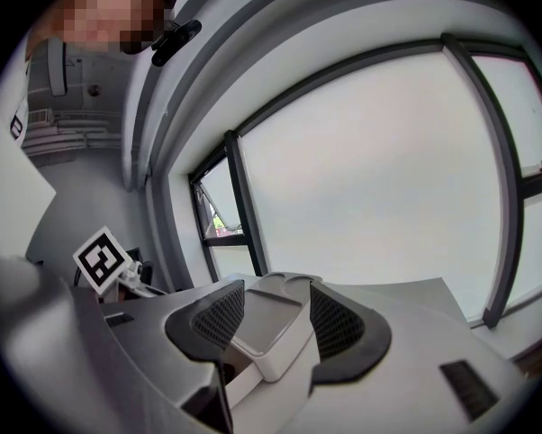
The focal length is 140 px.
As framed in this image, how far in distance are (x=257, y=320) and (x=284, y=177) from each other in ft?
2.57

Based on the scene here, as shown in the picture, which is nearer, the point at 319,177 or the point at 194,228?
the point at 319,177

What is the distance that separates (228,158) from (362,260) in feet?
3.84

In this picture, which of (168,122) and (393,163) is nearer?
(393,163)

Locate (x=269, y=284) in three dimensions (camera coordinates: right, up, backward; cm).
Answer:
(-0.5, -19.9, -38.0)

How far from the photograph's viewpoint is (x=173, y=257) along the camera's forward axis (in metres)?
1.85

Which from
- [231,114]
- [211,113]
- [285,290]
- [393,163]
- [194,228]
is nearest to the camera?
[285,290]

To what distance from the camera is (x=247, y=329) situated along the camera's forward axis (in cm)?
23.3

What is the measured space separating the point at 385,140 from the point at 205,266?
2.01 meters

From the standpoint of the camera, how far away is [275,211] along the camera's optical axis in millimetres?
944

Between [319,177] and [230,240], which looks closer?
[319,177]

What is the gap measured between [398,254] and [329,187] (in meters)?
0.52

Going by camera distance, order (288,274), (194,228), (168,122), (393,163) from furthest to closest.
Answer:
(194,228)
(168,122)
(393,163)
(288,274)

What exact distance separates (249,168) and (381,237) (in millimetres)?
987

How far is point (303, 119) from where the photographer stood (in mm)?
709

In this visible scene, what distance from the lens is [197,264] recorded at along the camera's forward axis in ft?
4.88

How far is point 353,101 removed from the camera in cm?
52.3

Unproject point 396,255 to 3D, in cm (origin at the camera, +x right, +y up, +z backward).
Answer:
(64.4, -20.0, -53.3)

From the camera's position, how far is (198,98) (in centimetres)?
76.4

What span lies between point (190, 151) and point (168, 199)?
0.73 m

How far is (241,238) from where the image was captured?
1.13m

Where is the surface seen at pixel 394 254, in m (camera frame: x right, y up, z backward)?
(0.636, -0.195, -0.539)

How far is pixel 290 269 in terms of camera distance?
949 mm
